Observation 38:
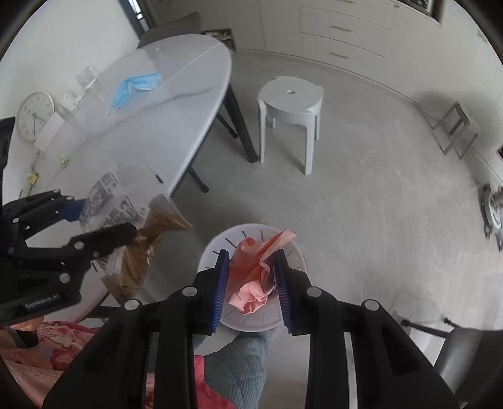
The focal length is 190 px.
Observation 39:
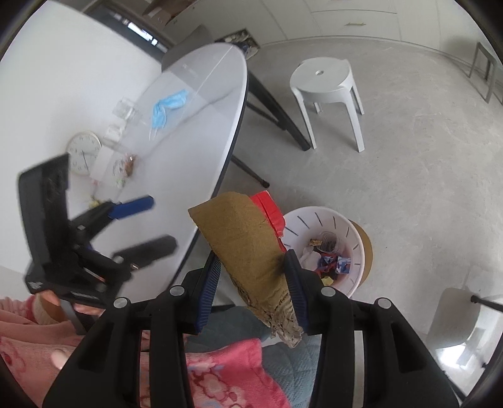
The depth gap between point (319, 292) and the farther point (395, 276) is 56.7 centimeters.
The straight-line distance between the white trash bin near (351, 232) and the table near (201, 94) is 50.5 centimeters.
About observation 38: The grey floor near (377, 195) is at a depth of 93.5 centimeters.
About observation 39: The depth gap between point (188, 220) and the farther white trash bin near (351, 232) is 8.3 centimeters.
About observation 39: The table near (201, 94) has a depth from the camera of 43.4 centimeters.
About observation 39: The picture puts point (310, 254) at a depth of 58.6 centimeters.
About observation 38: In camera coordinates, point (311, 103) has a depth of 68.7 centimeters.
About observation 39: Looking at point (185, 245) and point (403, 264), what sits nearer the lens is point (185, 245).
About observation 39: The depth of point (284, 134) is 118.0 centimeters.
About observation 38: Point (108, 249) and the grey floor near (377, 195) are 117.2 centimeters apart.
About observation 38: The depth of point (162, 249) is 100.9 centimeters.
